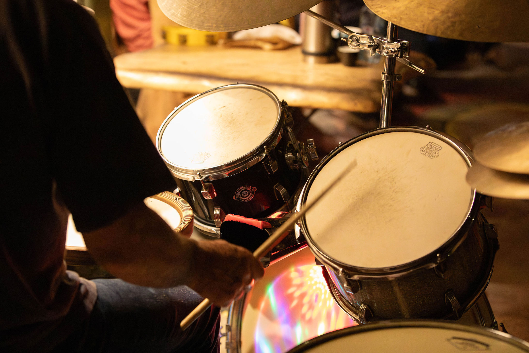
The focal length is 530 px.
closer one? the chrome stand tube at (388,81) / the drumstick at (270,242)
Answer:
the drumstick
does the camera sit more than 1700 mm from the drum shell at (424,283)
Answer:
no
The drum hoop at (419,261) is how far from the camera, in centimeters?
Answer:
87 cm
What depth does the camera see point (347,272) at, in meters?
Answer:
0.91 m
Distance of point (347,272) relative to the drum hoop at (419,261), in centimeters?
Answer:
12 cm
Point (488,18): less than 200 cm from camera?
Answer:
yes
